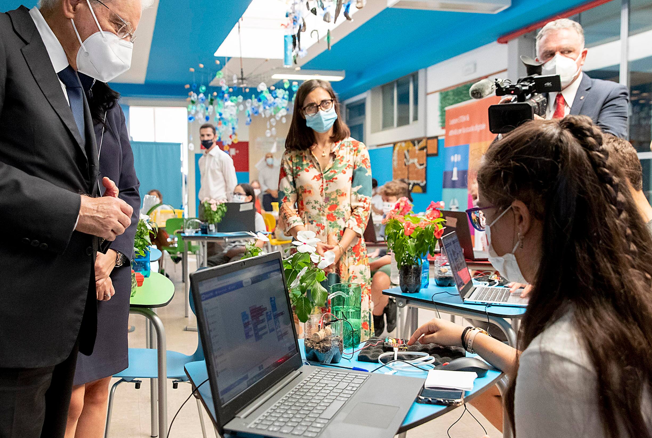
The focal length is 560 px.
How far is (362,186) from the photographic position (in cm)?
272

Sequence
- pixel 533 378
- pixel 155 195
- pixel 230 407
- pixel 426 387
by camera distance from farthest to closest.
pixel 155 195 → pixel 426 387 → pixel 230 407 → pixel 533 378

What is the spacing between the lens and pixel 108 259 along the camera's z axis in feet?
5.31

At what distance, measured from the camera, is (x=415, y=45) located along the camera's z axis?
364 inches

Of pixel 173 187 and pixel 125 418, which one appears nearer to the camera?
pixel 125 418

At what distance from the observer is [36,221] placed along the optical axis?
1.05 meters

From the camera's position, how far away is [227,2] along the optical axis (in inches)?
273

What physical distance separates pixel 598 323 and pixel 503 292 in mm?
1887

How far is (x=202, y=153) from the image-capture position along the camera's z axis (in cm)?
1323

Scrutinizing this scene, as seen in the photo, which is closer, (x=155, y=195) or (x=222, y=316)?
(x=222, y=316)

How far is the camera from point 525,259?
1024mm

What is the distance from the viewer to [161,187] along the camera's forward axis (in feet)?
39.4

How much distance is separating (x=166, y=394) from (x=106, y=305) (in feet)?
1.54

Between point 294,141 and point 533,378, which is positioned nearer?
point 533,378

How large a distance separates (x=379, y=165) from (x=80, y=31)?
1043 centimetres

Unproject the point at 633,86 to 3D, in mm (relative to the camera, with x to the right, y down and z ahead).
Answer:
(3246, -1401, 5898)

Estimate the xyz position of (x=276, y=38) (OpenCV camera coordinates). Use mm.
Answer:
(-883, -3228, 9963)

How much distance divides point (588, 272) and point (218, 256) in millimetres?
4338

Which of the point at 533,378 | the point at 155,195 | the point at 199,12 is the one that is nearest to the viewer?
the point at 533,378

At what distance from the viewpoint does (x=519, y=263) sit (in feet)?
3.45

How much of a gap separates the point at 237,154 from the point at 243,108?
388 cm

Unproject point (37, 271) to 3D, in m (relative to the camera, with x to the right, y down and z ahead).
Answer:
(-0.57, 0.10, 1.10)

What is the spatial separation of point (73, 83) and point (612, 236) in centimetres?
120
